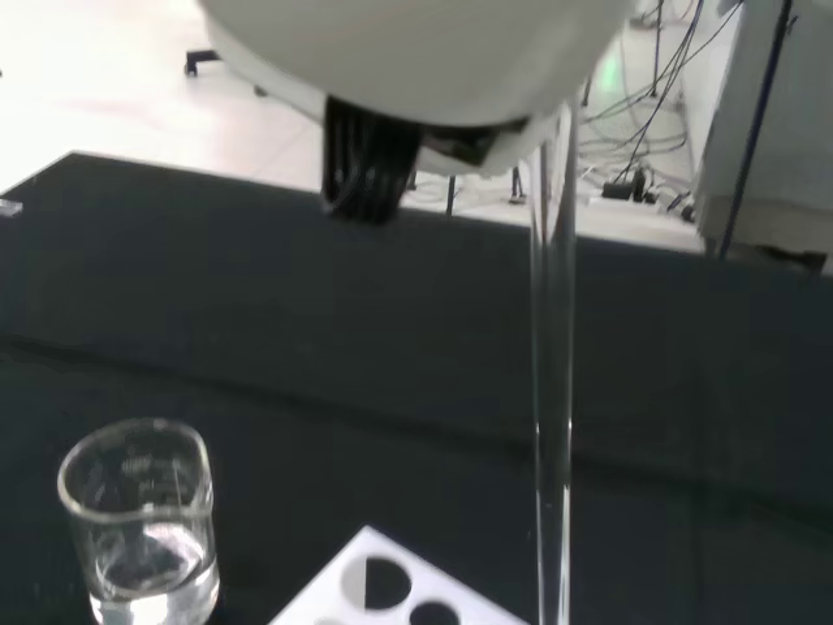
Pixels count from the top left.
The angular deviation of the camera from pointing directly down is 57 degrees.
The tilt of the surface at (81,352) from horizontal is 0 degrees.
